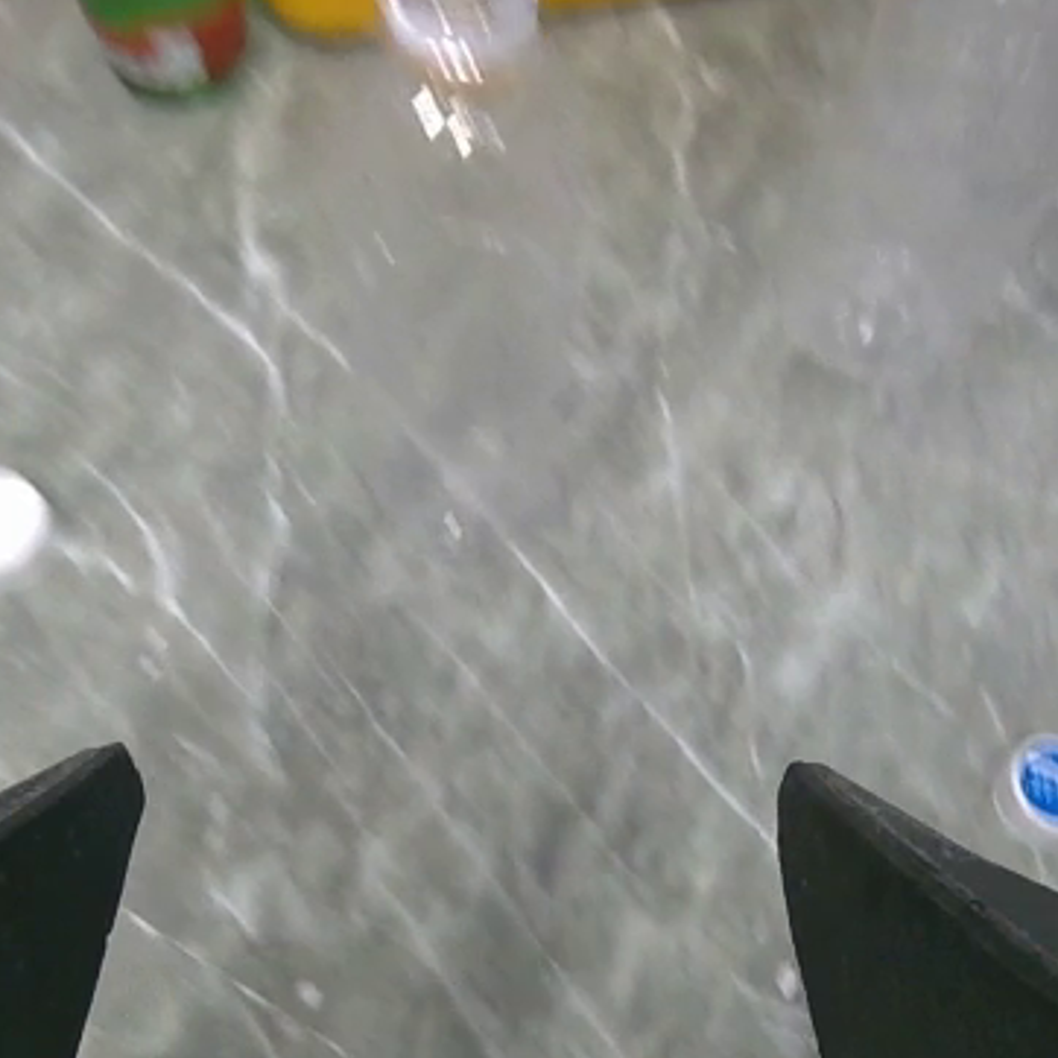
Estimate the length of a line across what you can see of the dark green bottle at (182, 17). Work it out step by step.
Actual size ≈ 6.4 cm
Opposite edges: (86, 17), (246, 17)
Size in the image = 246 - 86 = 160 px
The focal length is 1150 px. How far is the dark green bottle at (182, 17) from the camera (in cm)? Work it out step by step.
Depth = focal length · actual size / size in the image = 1150 · 6.4 / 160 = 46.0 cm
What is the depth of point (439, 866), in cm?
35.6
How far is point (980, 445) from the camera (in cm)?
42.0
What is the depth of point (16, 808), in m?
0.12
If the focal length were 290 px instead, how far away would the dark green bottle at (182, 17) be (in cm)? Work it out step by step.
Depth = focal length · actual size / size in the image = 290 · 6.4 / 160 = 11.6 cm
